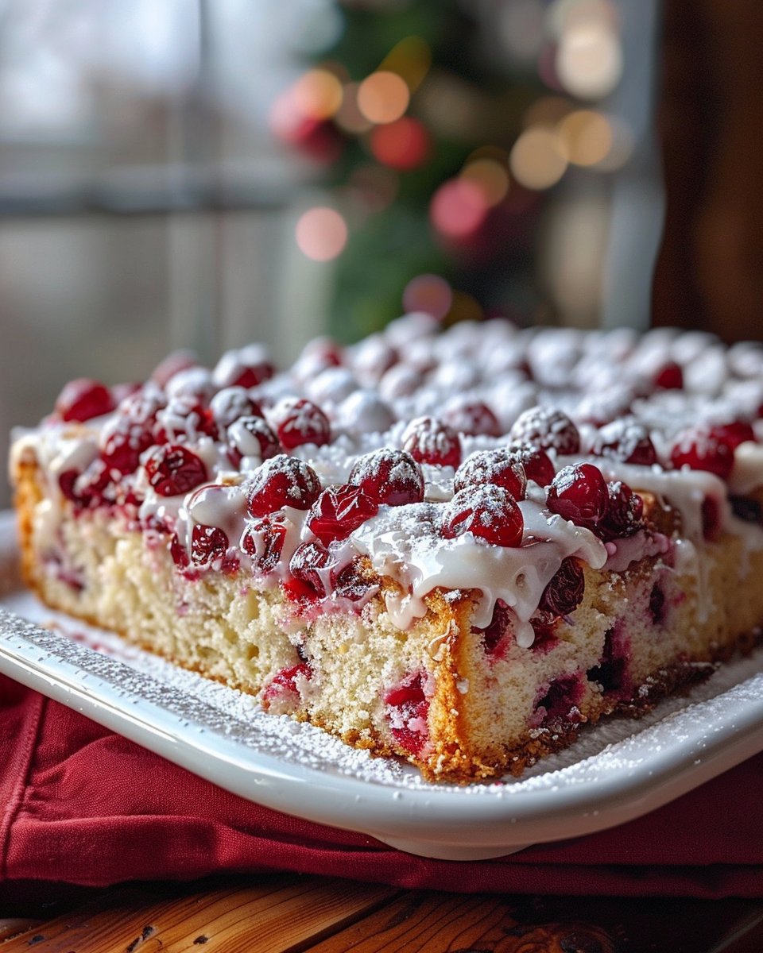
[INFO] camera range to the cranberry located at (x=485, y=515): 13in.
